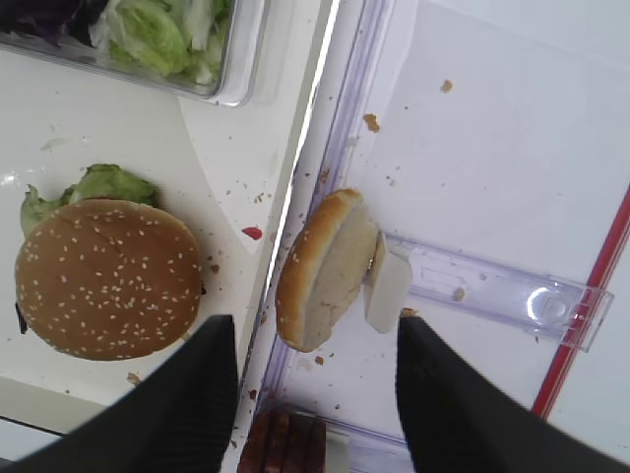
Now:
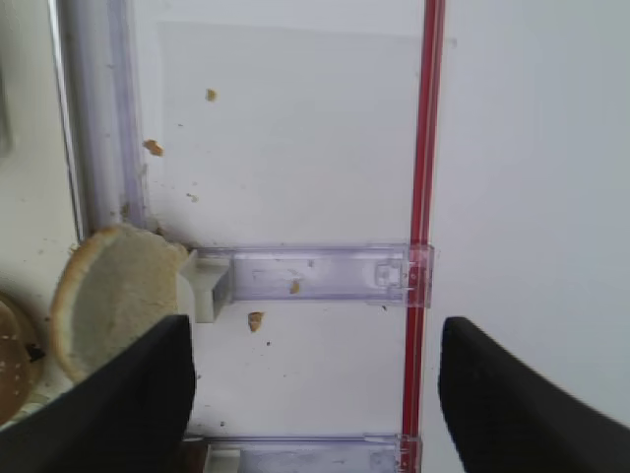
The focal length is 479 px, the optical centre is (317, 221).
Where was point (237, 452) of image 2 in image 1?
[346, 439]
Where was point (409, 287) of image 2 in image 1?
[572, 326]
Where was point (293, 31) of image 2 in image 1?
[554, 47]
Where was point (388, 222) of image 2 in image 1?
[575, 257]
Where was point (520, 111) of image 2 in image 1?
out of view
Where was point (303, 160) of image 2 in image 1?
[515, 174]
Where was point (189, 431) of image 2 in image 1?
[301, 405]
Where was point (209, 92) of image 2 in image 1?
[446, 82]
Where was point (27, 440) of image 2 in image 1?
on the gripper
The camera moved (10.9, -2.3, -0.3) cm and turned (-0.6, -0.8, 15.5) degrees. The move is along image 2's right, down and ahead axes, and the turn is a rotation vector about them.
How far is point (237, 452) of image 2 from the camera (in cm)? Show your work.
Match in image 1: (346, 439)
Lens distortion: small
With the camera's turn undone = (346, 439) rotated by (0.6, 0.8, -15.5) degrees = (409, 417)
Disparity in x = 409 - 237 = 172 px
Pixels from centre = 409 - 317 = 92 px
Depth = (focal length · move right - pixels from centre · move ahead) / disparity = (479 · 10.9 - 92 · (-0.3)) / 172 = (5221.1 - (-27.6)) / 172 = 5248.7 / 172 = 30.5 cm
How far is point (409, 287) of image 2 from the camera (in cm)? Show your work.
Match in image 1: (572, 326)
Lens distortion: small
With the camera's turn undone = (572, 326) rotated by (0.6, 0.8, -15.5) degrees = (598, 248)
Disparity in x = 598 - 409 = 189 px
Pixels from centre = 598 - 317 = 281 px
Depth = (focal length · move right - pixels from centre · move ahead) / disparity = (479 · 10.9 - 281 · (-0.3)) / 189 = (5221.1 - (-84.3)) / 189 = 5305.4 / 189 = 28.1 cm
